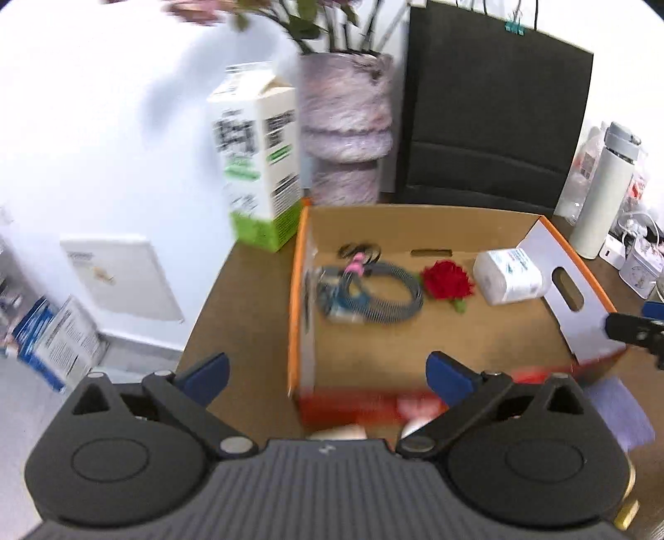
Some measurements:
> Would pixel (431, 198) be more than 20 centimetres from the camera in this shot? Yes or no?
yes
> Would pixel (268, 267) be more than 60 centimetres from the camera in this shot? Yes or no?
no
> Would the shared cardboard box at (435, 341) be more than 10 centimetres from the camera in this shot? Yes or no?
yes
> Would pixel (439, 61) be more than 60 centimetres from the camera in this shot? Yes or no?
no
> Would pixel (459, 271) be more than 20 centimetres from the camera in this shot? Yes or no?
yes
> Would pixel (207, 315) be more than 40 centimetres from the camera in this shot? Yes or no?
no
